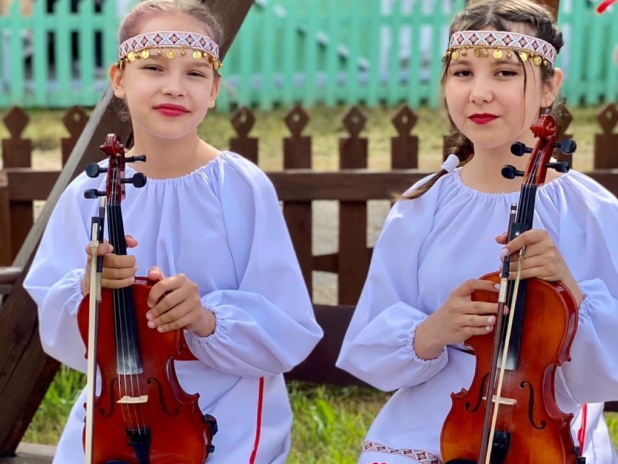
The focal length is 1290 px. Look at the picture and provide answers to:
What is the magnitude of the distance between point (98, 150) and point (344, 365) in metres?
0.98

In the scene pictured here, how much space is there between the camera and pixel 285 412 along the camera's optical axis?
9.40ft

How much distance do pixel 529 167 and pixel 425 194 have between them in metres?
0.41

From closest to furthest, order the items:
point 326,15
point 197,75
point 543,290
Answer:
point 543,290 < point 197,75 < point 326,15

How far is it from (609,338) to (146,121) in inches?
42.5

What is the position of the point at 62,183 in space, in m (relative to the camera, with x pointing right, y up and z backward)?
(-0.65, 0.13, -3.42)

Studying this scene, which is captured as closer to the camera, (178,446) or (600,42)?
(178,446)

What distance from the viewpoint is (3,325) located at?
335 centimetres

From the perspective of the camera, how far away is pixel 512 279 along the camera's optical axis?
2.36 meters

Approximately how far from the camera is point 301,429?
4964mm

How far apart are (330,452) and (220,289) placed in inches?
75.1

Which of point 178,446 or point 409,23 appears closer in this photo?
point 178,446

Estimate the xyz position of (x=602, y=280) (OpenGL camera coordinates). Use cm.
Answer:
(59, -10, -260)

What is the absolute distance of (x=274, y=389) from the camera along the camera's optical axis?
2867 millimetres

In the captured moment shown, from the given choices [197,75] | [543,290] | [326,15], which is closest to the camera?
[543,290]

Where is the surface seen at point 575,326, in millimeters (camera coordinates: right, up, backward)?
(496, -175, -2404)

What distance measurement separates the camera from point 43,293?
2879 mm

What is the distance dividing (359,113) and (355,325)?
2875mm

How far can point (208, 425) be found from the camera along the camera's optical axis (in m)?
2.67

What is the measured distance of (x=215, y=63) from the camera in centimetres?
285

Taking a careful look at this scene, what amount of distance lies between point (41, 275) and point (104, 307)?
1.16ft

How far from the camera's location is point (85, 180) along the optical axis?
2.97m
